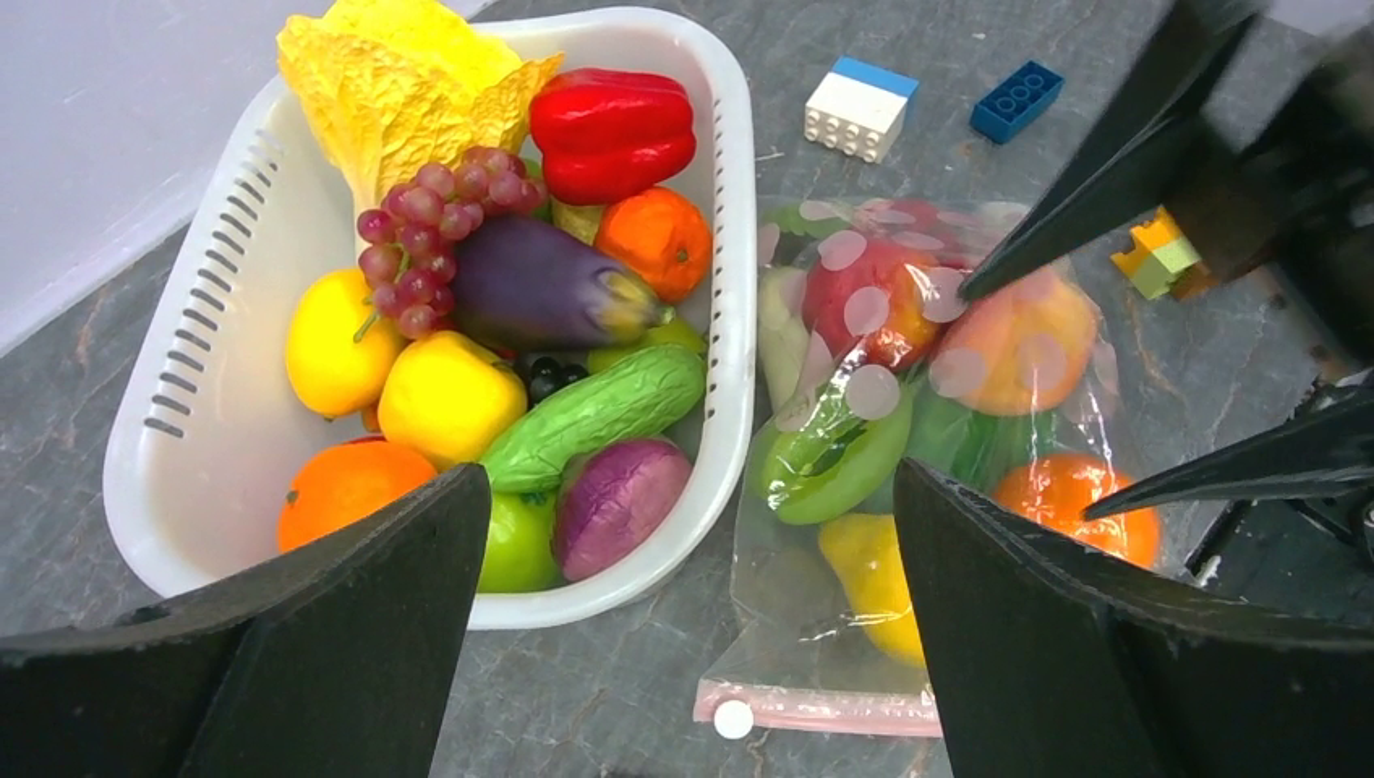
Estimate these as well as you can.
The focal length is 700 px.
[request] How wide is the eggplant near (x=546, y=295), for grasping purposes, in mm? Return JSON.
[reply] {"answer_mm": 64}
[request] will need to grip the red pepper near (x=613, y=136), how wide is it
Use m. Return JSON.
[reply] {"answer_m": 0.087}
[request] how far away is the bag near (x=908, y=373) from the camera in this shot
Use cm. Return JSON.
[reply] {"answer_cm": 33.1}
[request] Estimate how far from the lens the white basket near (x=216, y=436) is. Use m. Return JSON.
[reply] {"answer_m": 0.346}
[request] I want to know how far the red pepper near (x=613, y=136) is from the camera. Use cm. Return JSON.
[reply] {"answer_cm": 38.0}
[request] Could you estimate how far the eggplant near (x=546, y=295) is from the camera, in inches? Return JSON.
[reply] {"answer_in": 14.1}
